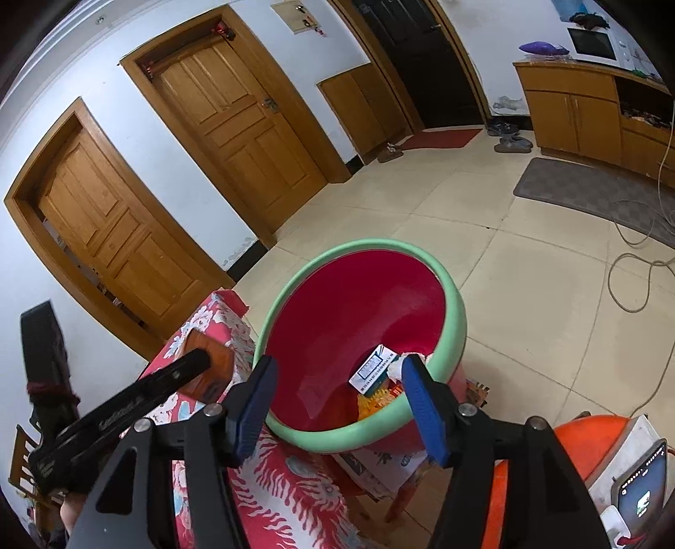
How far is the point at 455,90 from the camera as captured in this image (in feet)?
5.131

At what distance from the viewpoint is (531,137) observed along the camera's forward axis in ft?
3.891

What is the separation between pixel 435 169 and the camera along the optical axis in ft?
4.899

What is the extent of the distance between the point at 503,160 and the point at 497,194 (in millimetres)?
419

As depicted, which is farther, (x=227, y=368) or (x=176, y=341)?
(x=176, y=341)

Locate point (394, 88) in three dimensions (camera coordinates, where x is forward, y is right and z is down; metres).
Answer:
(1.885, 0.540, -1.977)

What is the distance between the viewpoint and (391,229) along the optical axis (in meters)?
1.292

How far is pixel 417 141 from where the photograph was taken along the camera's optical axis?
200.6cm

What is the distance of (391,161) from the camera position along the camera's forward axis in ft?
6.366

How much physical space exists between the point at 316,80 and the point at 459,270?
1.943 meters

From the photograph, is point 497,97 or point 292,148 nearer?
point 497,97

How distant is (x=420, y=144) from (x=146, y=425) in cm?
244.3

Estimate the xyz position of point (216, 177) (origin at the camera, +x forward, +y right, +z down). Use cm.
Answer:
(153.5, -85.2, -81.2)

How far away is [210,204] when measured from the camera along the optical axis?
157.8 centimetres

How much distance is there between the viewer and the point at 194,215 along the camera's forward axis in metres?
1.537

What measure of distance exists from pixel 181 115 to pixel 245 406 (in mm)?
2138

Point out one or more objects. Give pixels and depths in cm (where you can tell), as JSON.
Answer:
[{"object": "phone", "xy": [641, 494]}, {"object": "white card", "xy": [371, 372], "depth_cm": 42.3}, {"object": "carton", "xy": [215, 372], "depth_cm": 18.8}]

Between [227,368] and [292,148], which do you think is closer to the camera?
[227,368]
